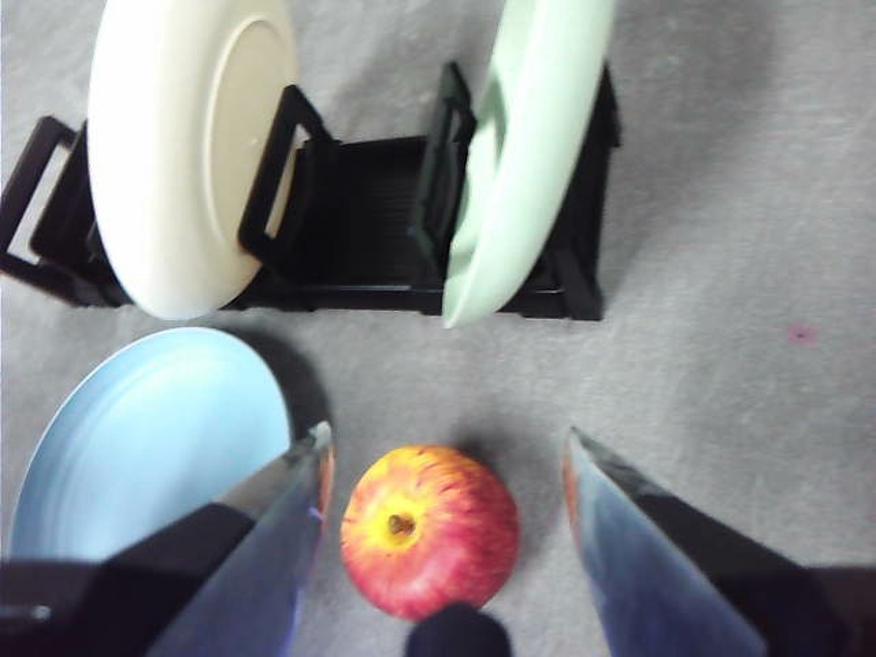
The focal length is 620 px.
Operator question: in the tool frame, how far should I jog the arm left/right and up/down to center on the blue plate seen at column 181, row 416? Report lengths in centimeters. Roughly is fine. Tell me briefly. Go 17 cm to the left and 12 cm down.
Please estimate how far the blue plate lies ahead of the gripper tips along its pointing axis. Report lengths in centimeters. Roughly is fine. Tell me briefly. The blue plate is 22 cm ahead.
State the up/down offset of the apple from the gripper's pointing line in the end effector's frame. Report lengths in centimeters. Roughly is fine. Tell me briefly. It's 9 cm down.
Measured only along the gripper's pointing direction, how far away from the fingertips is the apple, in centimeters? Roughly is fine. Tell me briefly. About 8 cm.
